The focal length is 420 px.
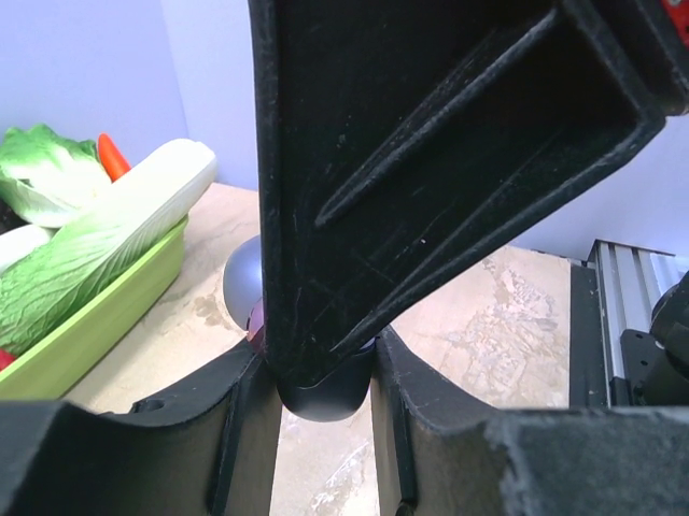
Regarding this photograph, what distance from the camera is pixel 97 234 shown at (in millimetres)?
406

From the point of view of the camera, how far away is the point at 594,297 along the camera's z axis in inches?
20.66

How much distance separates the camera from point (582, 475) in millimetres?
31

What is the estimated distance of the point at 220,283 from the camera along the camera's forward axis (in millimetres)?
529

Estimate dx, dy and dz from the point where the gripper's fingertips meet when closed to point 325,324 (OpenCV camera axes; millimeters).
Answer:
(3, -11, -62)

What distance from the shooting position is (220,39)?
67.4 cm

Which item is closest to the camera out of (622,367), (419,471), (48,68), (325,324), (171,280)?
(419,471)

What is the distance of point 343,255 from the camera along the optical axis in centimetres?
8.0

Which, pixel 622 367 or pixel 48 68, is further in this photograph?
pixel 48 68

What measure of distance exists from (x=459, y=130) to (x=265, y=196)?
0.034 meters

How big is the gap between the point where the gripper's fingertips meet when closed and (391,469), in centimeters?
6.4

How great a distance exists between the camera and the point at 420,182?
0.073 metres

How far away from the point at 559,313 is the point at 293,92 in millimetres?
500

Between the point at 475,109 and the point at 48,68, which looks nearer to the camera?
the point at 475,109

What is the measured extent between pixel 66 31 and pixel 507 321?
0.688 metres

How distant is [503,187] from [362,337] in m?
0.040

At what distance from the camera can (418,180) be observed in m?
0.073

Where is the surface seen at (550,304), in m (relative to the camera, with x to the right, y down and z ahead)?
(0.240, 0.052, 0.502)

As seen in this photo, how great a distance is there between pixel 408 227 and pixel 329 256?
0.051 feet

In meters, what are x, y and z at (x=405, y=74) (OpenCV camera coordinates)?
(0.009, -0.030, 0.067)

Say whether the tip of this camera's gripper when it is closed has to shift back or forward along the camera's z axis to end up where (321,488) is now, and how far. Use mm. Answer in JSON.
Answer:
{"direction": "forward", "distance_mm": 174}

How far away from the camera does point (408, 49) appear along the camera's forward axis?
65mm

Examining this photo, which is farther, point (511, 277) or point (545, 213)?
point (511, 277)

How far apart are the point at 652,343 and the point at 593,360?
0.062 metres

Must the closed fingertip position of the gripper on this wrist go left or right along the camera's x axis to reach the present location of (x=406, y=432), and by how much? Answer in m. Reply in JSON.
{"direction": "right", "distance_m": 0.018}

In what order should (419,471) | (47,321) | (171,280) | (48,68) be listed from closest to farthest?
(419,471) → (47,321) → (171,280) → (48,68)

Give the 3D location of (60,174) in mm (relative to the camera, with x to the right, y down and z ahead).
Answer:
(-330, -99, 471)
